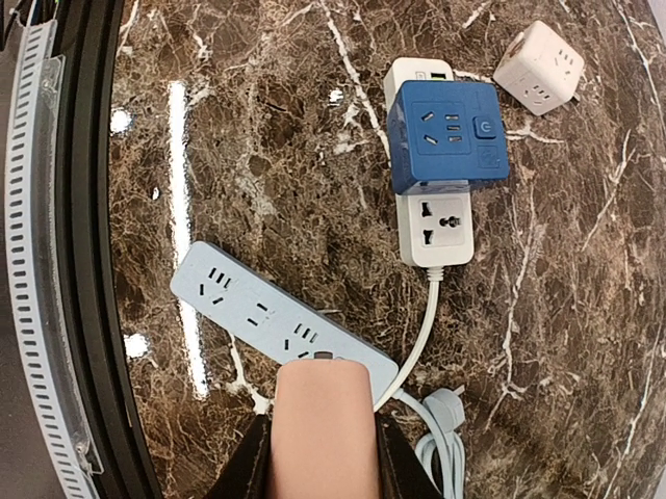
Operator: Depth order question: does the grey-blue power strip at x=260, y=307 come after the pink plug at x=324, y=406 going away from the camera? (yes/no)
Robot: yes
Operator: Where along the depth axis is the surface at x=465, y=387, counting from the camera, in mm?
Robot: 279 mm
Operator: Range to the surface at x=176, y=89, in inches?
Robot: 10.1 in
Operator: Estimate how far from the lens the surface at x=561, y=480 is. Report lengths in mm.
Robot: 293 mm
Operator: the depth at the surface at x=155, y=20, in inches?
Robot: 9.9 in
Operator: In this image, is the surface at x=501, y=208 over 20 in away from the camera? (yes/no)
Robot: no
